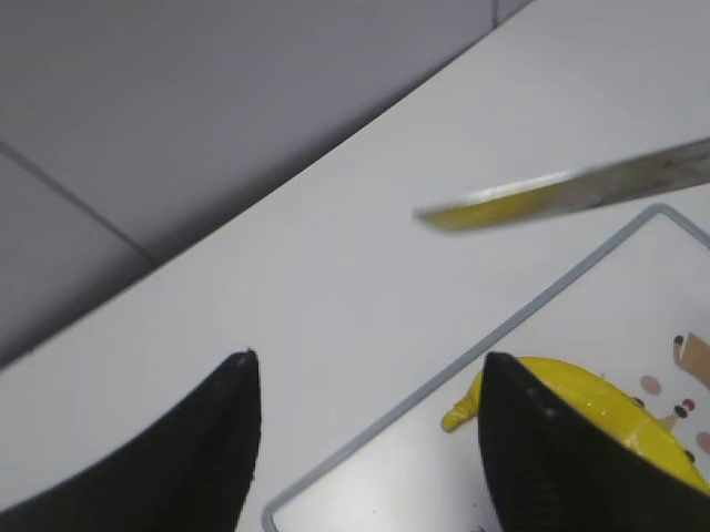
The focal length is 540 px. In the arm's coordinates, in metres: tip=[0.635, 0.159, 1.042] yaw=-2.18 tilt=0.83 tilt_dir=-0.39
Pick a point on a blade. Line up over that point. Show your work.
Blade: pixel (681, 166)
Where the gripper would land: (453, 476)
Gap right in the picture ≈ 0.178 m
Gap up in the picture ≈ 0.210 m
Picture right, in the arm's axes = (cos(yaw), sin(yaw)) = (cos(-2.18), sin(-2.18)) = (-0.572, -0.820)
Picture up, in the arm's axes = (-sin(yaw), cos(yaw)) = (0.820, -0.572)
Move = gap right * picture right + gap up * picture up = 0.178 * (-0.572, -0.820) + 0.210 * (0.820, -0.572) = (0.070, -0.266) m
New position = tip + move = (0.635, 0.159) + (0.070, -0.266) = (0.705, -0.107) m
Distance to move = sqrt(0.070^2 + (-0.266)^2) = 0.275 m
Lined up before the move (within 0.02 m)? 0.275 >= 0.02, so no
